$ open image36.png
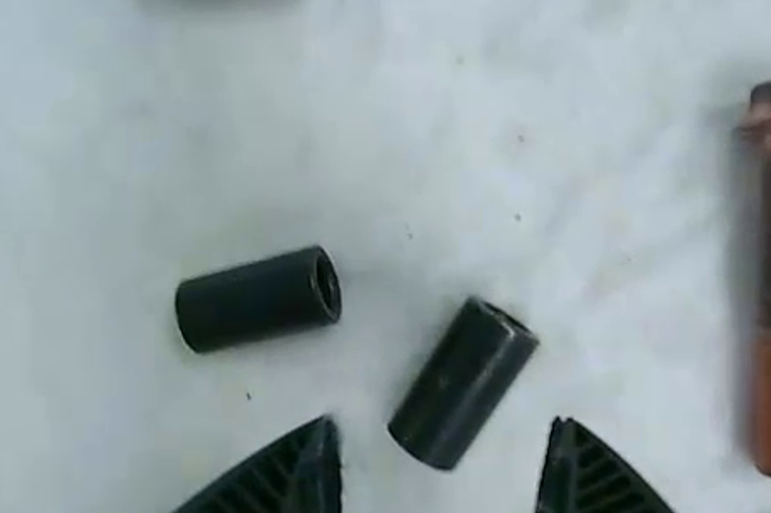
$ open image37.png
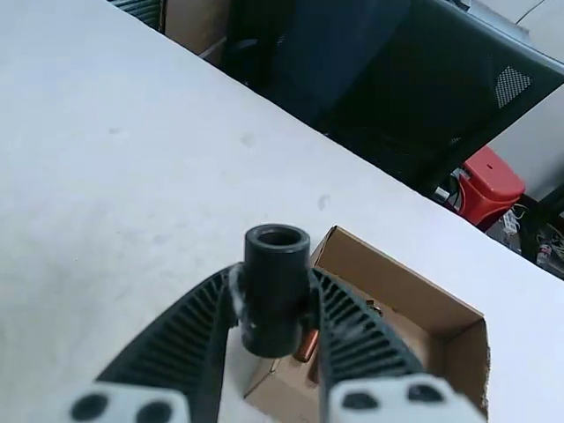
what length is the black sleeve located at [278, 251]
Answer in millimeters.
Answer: approx. 43 millimeters
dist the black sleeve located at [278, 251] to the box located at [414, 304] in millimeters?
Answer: approx. 288 millimeters
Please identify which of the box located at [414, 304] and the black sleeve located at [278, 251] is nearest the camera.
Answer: the black sleeve
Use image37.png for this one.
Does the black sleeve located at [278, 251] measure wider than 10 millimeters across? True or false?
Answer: true
